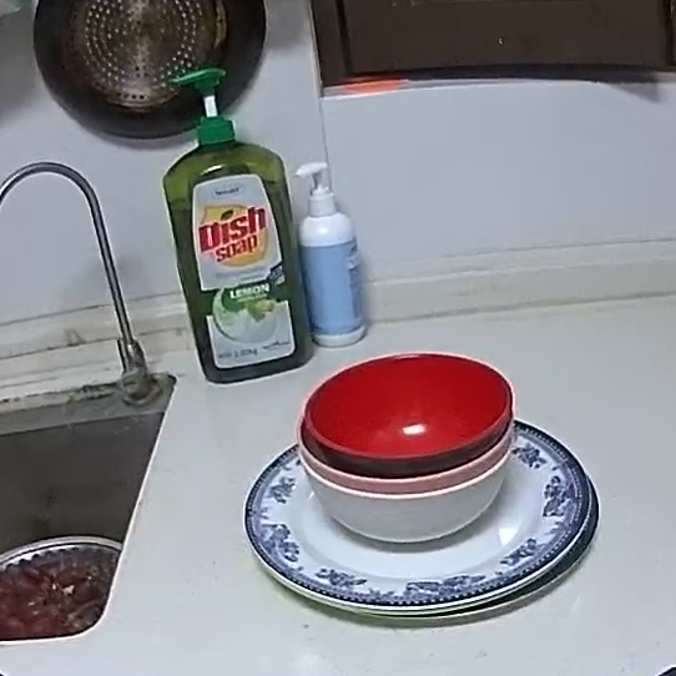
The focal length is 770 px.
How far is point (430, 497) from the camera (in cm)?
39.8
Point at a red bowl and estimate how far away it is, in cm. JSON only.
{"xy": [389, 414], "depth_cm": 47.2}
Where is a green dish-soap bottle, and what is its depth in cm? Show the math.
Pixel: (223, 190)
Endpoints: (173, 233), (290, 212)
Apparent size = √((290 - 173)² + (233 - 212)²) = 119 px
Actual size ≈ 10.3 cm
Distance = focal length · actual size / apparent size = 770 · 10.3 / 119 = 66.6 cm
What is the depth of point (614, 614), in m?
0.39
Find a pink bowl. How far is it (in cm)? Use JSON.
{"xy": [465, 470], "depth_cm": 39.4}
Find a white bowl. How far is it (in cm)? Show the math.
Pixel: (424, 515)
Endpoints: (326, 512), (500, 491)
Apparent size = √((500 - 326)² + (512 - 491)²) = 175 px
Actual size ≈ 9.7 cm
Distance = focal length · actual size / apparent size = 770 · 9.7 / 175 = 42.7 cm
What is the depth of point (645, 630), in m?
0.37
